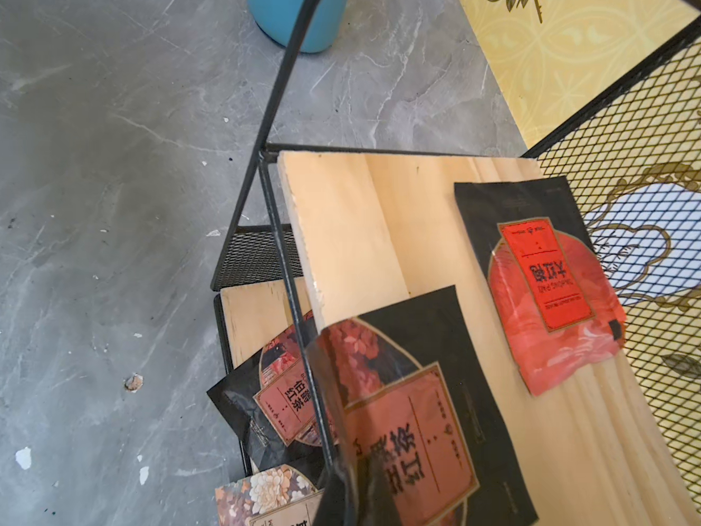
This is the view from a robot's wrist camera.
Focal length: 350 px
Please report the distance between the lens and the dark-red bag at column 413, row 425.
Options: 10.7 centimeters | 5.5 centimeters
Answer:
10.7 centimeters
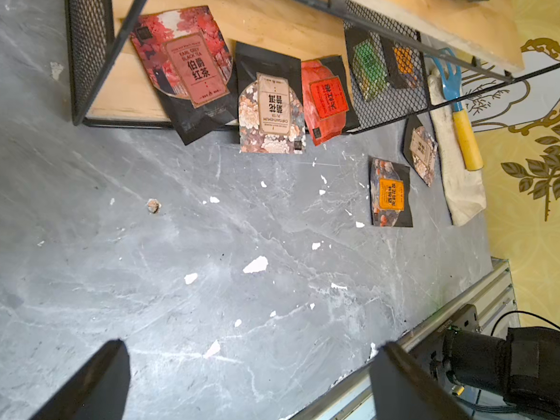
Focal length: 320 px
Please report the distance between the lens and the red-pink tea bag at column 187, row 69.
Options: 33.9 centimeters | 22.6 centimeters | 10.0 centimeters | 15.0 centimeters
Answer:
22.6 centimeters
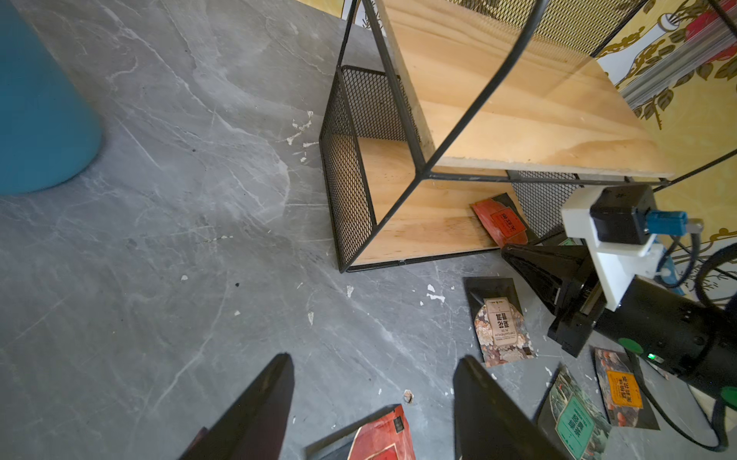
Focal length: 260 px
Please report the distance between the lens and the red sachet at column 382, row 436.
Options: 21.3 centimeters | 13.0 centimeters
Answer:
21.3 centimeters
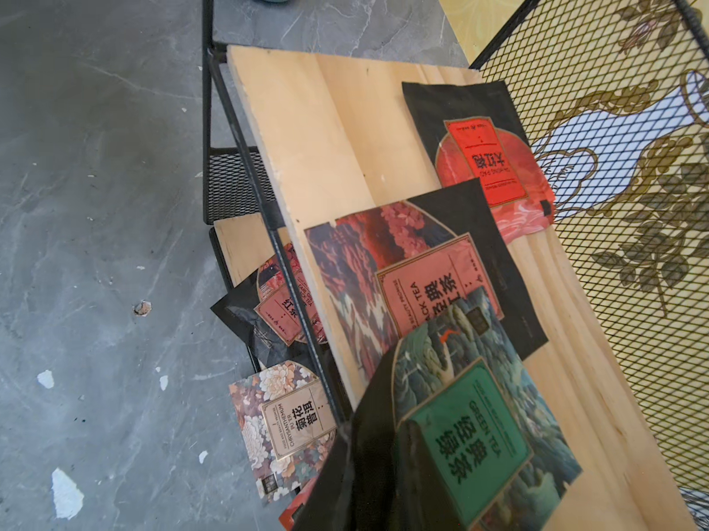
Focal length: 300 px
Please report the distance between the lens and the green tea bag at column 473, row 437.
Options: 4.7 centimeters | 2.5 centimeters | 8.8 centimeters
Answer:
8.8 centimeters
